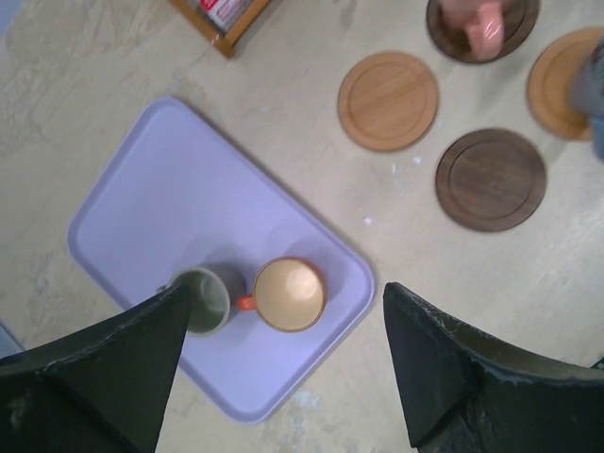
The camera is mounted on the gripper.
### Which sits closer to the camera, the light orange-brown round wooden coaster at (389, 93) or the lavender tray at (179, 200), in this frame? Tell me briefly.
The nearer one is the light orange-brown round wooden coaster.

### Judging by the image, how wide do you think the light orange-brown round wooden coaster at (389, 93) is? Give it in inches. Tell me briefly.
Somewhere near 4 in.

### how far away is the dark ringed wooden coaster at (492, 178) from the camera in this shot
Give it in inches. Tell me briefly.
Its depth is about 12 in.

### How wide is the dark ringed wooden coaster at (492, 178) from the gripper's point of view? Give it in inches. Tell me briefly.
I'd say 4 in.

